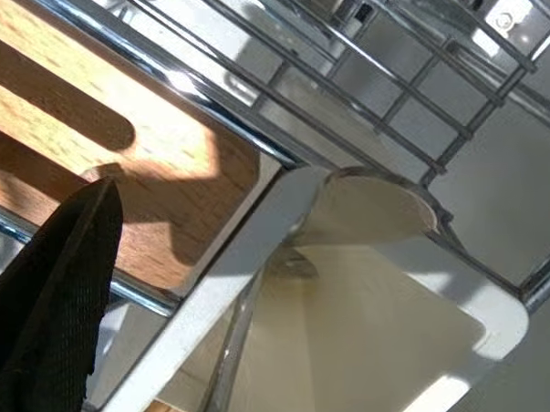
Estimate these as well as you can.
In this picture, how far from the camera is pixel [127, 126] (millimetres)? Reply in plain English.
It's roughly 142 millimetres from the lens.
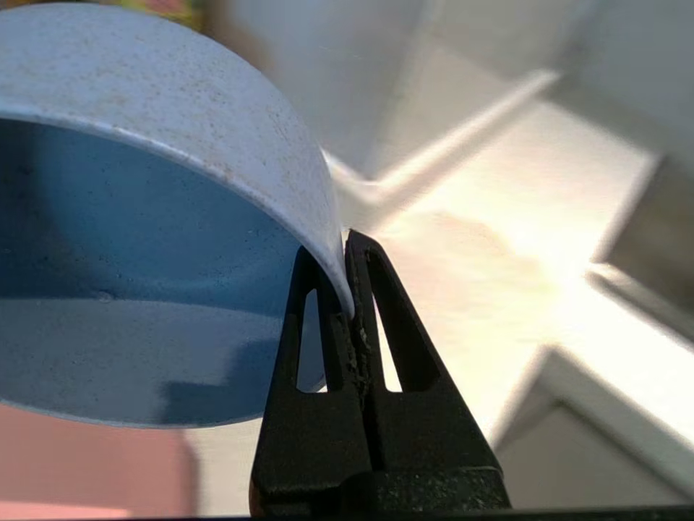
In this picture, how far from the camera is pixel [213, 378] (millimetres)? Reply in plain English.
It's roughly 164 millimetres from the lens.
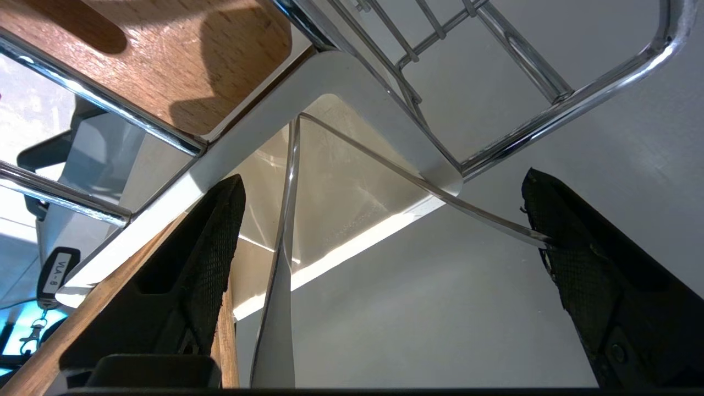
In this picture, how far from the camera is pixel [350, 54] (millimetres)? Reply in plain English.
It's roughly 96 millimetres from the lens.
